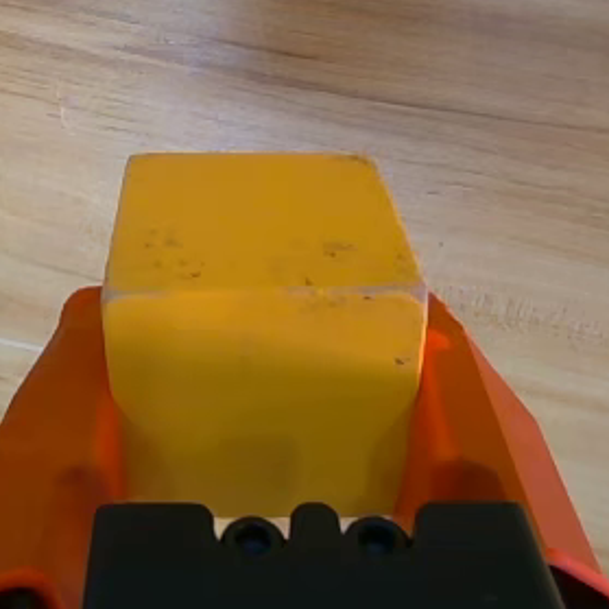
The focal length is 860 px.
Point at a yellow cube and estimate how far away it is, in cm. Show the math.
Location: (265, 300)
Edges: (105, 335), (422, 335)
Span in pixels = 422 - 105 = 317 px
Actual span ≈ 4.1 cm
Distance from the camera = focal length * actual span / span in pixels = 860 * 4.1 / 317 = 11.1 cm
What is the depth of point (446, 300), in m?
0.237
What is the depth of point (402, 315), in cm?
11.1
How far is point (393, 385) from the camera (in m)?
0.116
